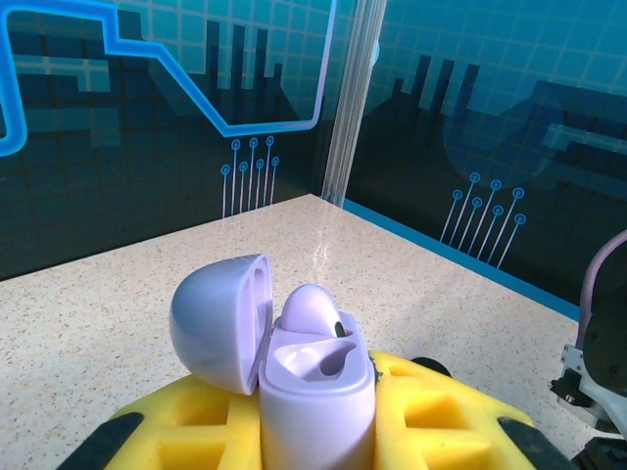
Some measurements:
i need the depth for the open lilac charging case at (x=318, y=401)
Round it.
Estimated at 6 cm.
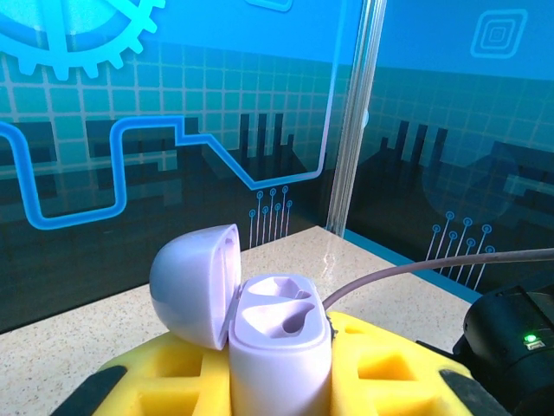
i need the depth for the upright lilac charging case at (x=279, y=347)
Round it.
Estimated at 6 cm.
